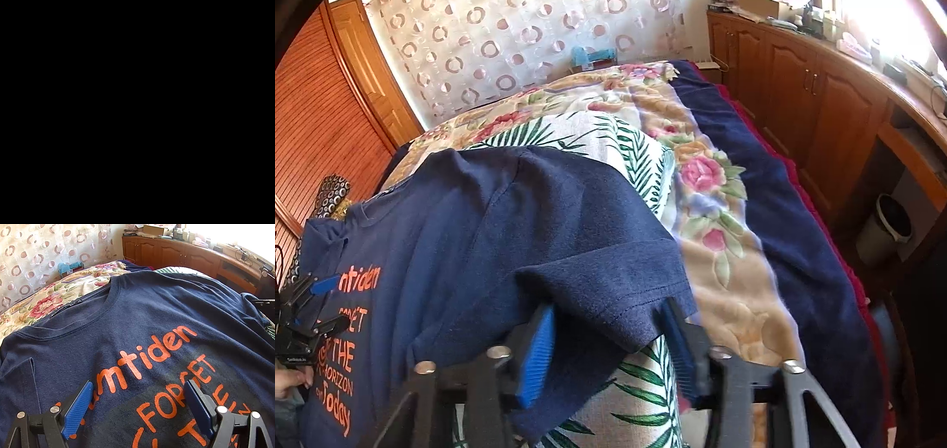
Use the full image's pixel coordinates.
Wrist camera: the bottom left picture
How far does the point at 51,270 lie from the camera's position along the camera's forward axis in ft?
4.224

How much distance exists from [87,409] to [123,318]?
11.6 cm

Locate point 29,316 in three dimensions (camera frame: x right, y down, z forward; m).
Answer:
(-0.681, -0.146, 0.624)

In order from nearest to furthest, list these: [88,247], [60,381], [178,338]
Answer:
[60,381]
[178,338]
[88,247]

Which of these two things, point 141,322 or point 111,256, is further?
point 111,256

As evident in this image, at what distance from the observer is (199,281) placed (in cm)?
23.5

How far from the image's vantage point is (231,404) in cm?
9.4

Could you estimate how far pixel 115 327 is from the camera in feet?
0.528

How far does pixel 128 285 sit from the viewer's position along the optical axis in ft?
0.736

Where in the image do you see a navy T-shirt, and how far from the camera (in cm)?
[141,307], 18.5 cm

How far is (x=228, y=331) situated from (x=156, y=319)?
0.105 metres

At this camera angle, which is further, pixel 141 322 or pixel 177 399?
pixel 141 322

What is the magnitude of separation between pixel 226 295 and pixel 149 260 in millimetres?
1587

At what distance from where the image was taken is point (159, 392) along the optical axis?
110mm

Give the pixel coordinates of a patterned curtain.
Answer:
(23, 247)

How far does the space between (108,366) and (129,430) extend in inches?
2.55

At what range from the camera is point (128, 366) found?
12.7cm

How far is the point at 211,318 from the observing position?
0.170 metres

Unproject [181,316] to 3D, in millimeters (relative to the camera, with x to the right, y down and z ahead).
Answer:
(59, -27, 171)
